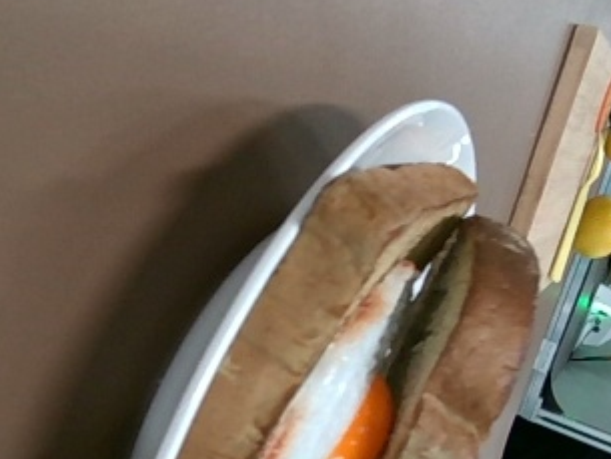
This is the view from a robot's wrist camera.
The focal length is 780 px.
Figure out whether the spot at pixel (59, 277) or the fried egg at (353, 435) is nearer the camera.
the spot at pixel (59, 277)
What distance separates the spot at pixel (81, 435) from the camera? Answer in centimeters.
17.0 cm
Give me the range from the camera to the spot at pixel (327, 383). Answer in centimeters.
15.8 cm
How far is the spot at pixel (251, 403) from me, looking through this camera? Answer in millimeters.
152 mm
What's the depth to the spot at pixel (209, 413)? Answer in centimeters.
15.3 cm
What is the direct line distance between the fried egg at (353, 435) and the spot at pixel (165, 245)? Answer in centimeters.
6.3 cm
